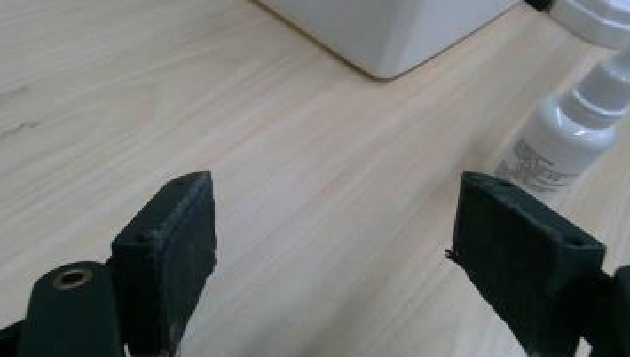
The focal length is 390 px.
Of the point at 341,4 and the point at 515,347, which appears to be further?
the point at 341,4

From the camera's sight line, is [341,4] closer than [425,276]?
No

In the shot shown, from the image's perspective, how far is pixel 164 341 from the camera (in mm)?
68

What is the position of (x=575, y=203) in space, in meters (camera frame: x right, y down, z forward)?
(0.132, 0.013, 0.198)

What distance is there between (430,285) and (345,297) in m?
0.04

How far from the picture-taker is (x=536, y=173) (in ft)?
0.54

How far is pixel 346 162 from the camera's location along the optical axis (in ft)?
0.63

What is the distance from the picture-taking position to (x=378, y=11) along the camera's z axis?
20.0 cm

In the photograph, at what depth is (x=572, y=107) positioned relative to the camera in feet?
0.48

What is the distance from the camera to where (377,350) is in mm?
139

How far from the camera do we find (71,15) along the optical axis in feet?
0.76

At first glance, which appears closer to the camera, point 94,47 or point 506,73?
point 94,47

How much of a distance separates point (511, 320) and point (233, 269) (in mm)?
99

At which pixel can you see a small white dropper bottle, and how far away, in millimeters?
(577, 126), 148 millimeters

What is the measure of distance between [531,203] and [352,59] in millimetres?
169

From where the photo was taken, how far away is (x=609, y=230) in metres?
0.19

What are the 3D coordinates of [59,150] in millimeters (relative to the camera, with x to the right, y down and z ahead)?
(-116, -13, 170)
